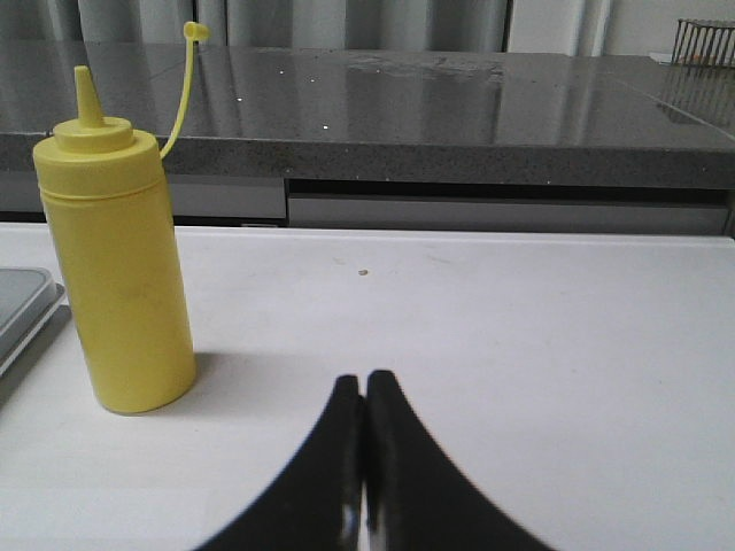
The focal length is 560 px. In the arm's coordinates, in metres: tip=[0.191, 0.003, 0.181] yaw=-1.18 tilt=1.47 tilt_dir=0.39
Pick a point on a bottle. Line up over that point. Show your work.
Bottle: pixel (103, 186)
Where the gripper would land: below the picture
Error right in the picture ≈ -0.133 m
Error up in the picture ≈ 0.180 m
Picture right, in the arm's axes = (cos(yaw), sin(yaw)) = (cos(-1.18), sin(-1.18)) = (0.381, -0.925)
Picture up, in the arm's axes = (-sin(yaw), cos(yaw)) = (0.925, 0.381)
Move = error right × picture right + error up × picture up = -0.133 × (0.381, -0.925) + 0.180 × (0.925, 0.381) = (0.116, 0.192) m
New position = tip + move = (0.191, 0.003) + (0.116, 0.192) = (0.307, 0.195) m
Distance to move = √(0.116² + 0.192²) = 0.224 m
Lined up before moving (within 0.02 m)? 0.224 ≥ 0.02, so no
